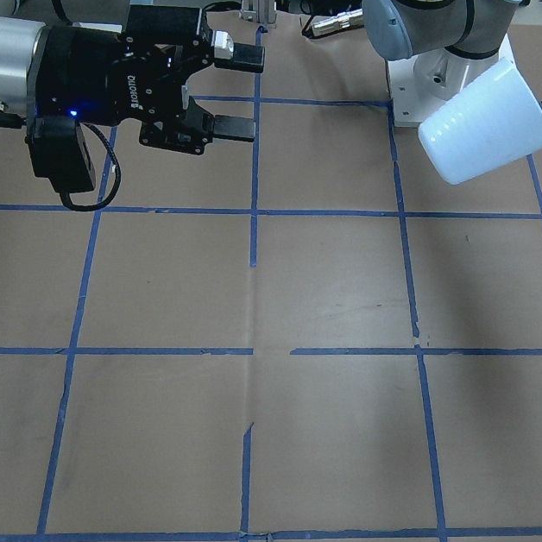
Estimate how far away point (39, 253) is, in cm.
91.0
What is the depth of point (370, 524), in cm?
74.6
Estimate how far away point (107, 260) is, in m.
0.912
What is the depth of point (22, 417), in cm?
79.4
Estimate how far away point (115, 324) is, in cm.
86.5
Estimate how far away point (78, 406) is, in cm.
80.0
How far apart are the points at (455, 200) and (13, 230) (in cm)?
70.7
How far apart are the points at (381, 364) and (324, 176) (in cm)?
33.7
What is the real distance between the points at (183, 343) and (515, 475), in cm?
48.0
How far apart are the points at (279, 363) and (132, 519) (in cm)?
26.9
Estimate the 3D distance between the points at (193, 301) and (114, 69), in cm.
47.0
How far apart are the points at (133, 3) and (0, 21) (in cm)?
50.8
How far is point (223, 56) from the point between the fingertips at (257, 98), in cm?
6.2
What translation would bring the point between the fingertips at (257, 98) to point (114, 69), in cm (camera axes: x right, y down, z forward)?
-10.9, -1.1, -4.2
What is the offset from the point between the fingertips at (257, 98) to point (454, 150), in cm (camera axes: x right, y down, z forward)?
15.4, 5.3, -4.9
